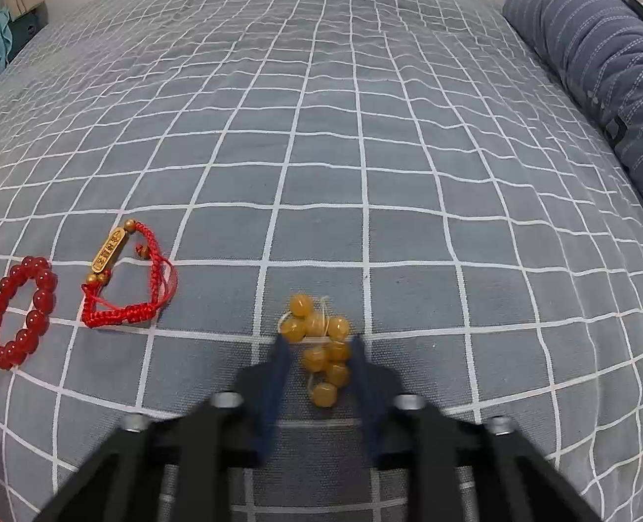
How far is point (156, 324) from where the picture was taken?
0.409 ft

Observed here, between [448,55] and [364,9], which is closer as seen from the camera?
[448,55]

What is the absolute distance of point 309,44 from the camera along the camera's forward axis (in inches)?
12.32

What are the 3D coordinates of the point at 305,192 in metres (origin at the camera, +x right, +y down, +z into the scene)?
(-0.009, -0.040, 0.174)

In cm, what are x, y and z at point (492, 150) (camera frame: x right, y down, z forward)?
(14.7, -9.7, 22.1)

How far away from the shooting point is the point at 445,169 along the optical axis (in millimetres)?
198

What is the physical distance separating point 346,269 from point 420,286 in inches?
1.49

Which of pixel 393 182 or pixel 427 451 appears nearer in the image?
pixel 427 451

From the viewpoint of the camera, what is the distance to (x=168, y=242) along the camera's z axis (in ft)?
0.489

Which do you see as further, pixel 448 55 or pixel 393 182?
pixel 448 55

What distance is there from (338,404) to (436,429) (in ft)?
0.188

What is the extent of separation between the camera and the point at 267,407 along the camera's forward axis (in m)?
0.077

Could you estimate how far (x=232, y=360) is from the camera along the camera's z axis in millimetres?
120

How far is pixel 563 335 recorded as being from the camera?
0.435ft

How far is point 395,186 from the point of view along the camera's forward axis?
183 mm

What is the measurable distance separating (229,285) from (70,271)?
4.15 inches

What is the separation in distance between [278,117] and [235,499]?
0.244 m
